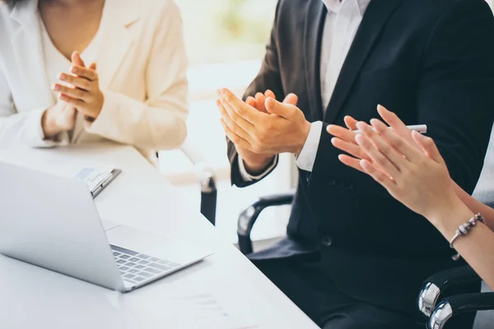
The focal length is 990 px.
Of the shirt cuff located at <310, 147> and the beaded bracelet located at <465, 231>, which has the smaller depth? beaded bracelet
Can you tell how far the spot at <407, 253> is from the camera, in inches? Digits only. 74.5
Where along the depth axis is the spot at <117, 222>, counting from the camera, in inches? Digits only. 68.2
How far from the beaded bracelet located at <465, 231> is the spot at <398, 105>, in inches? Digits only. 16.3
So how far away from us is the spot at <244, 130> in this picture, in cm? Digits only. 176.6
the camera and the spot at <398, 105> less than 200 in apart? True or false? true
